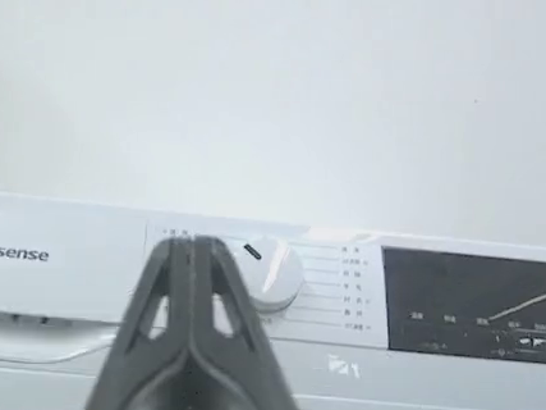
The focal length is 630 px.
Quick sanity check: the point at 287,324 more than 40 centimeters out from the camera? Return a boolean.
true
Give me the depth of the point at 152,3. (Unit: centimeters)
Around 98.8 centimeters.
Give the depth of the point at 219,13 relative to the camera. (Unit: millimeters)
Estimated at 989 millimeters.
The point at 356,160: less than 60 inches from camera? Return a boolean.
true
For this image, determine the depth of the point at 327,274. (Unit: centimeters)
Its depth is about 50.9 centimeters.
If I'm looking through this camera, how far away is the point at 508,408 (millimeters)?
Approximately 503 millimeters.
